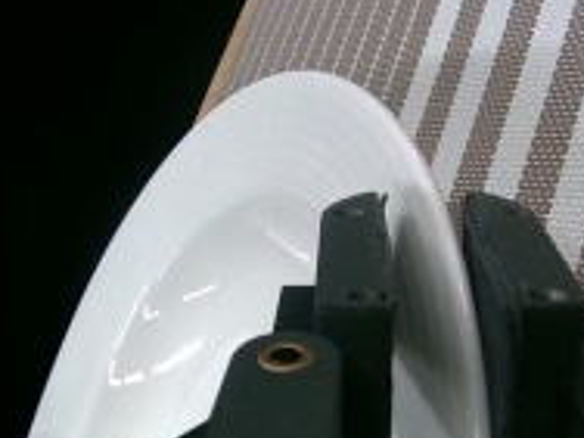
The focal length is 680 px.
1. what is distance between the point at (442, 399) and the point at (337, 274)
Measure in centimetres. Tell me briefly.
Roughly 2.0 centimeters.
2. How much farther away does the point at (82, 128) sit than the point at (566, 430)? Measure in centimetres. Answer in a sentence.
It's 62.2 centimeters deeper.
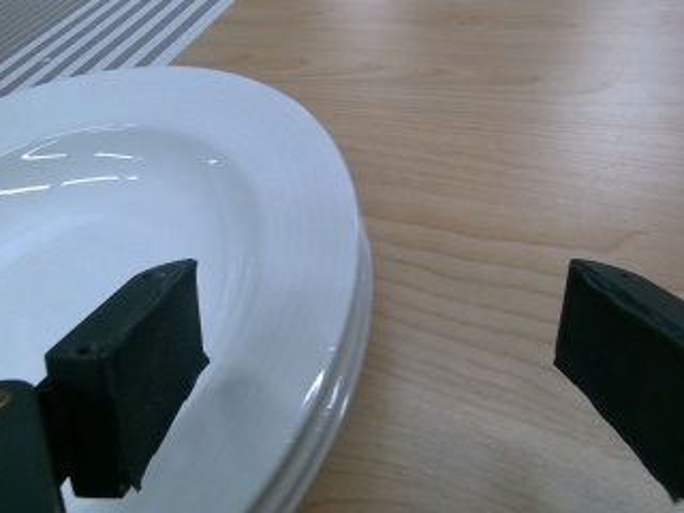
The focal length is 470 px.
3. what is distance between the point at (336, 240) and the point at (255, 125)
Measure in centimetres. Tell me briefly.
Roughly 6.0 centimeters.
4. How much farther away does the point at (358, 405) sit than the point at (556, 362)? Measure in centimetres. Answer in a sentence.
It's 5.4 centimeters deeper.
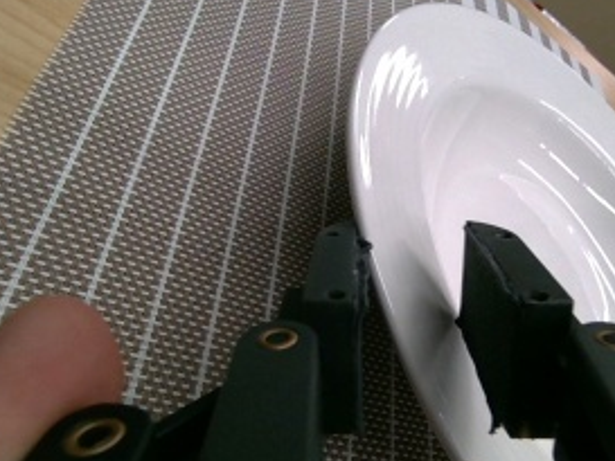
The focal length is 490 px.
5. what is distance between the point at (10, 219) and the point at (73, 142)
Measure in centimetres. Tell me briefly.
Roughly 2.3 centimeters.
6. How much farther away does the point at (433, 169) sit than the point at (14, 41)? Measure in centimetres. Answer in a sentence.
It's 3.6 centimeters deeper.
